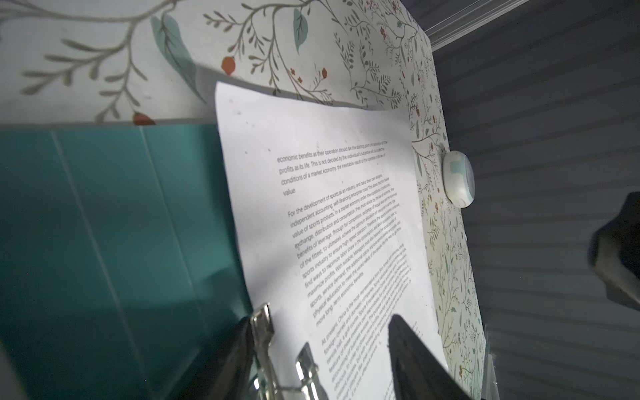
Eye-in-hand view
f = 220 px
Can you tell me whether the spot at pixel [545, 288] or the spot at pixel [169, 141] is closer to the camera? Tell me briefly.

Should be the spot at pixel [169, 141].

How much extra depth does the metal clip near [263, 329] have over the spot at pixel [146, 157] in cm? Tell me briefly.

2.3 cm, approximately.

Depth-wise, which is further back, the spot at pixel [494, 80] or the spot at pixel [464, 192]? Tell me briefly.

Farther: the spot at pixel [494, 80]

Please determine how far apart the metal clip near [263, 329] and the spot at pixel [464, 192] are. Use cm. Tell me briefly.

Just about 43.6 cm.

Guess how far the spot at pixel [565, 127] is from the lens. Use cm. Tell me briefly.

46.1 cm or so.

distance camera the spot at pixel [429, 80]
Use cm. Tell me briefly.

Somewhere near 44.9 cm.

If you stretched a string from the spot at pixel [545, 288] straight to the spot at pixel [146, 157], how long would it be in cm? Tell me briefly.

Approximately 77.4 cm.

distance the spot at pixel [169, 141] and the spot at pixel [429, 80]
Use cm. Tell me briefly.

Around 49.9 cm.

